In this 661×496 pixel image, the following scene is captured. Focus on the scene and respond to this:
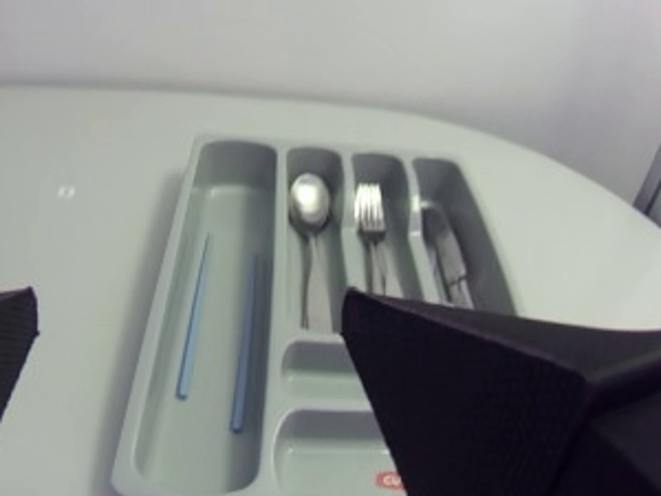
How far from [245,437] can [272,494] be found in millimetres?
64

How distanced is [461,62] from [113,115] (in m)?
0.516

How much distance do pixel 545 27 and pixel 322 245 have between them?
1.715 feet

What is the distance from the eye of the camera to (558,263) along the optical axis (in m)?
0.512

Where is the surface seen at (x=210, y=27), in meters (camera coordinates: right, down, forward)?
(-0.158, -0.306, 0.633)

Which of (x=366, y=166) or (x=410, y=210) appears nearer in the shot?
(x=410, y=210)

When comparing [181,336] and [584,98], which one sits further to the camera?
[584,98]

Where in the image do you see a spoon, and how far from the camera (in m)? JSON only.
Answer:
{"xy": [309, 201], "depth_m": 0.484}

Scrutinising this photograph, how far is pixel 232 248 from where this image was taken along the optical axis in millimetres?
454

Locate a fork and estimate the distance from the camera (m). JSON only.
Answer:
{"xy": [371, 212], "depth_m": 0.498}

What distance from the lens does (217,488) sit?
285mm

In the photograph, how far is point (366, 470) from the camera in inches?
12.33

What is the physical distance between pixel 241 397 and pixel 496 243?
0.829ft

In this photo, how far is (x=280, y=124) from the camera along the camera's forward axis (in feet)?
2.111

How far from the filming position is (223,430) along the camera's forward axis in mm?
317

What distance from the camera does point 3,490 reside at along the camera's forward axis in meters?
0.242

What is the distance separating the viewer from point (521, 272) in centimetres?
49.3

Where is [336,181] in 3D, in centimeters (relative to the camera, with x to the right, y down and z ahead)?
(0.6, -6.5, 49.8)

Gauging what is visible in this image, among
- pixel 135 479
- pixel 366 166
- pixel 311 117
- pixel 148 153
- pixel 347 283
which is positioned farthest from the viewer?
pixel 311 117
